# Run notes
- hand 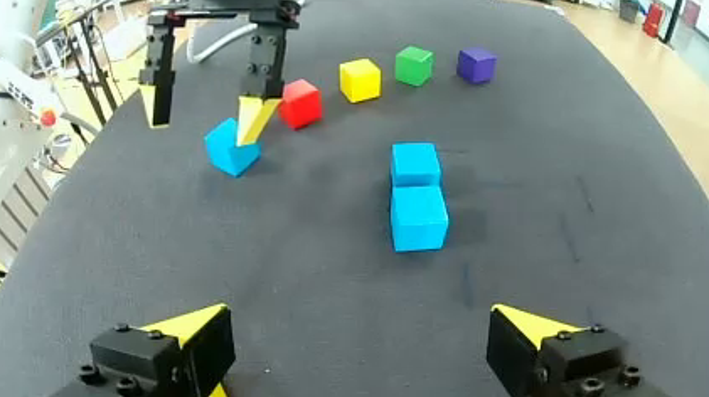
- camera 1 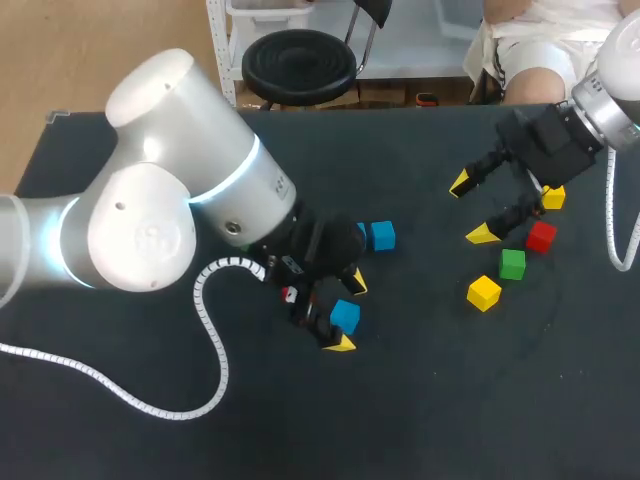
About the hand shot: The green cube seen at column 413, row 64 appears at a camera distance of 350 millimeters.
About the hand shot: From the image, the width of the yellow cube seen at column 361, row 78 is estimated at 41 millimeters.
